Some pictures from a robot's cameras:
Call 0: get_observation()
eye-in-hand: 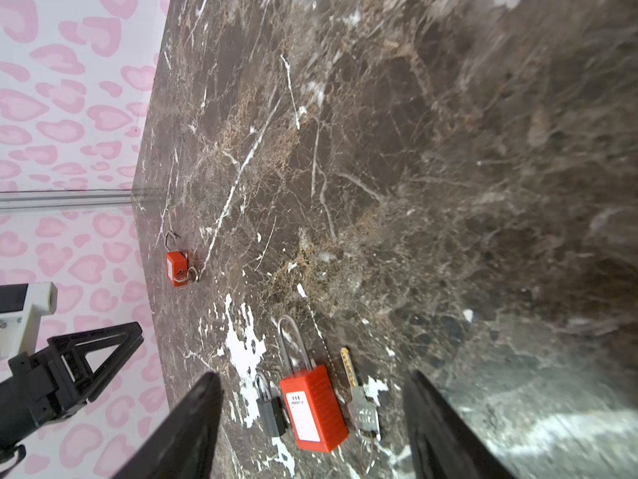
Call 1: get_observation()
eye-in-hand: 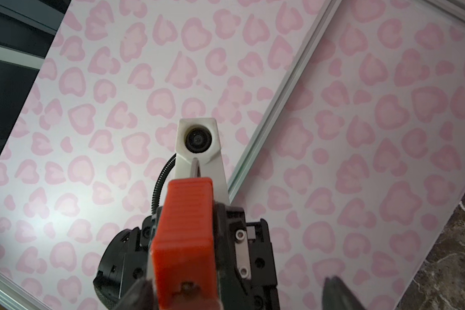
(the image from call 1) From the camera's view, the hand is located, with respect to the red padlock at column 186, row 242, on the right.
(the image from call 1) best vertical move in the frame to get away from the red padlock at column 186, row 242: down
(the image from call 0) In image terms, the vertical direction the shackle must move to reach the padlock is down.
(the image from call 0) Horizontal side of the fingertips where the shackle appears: left
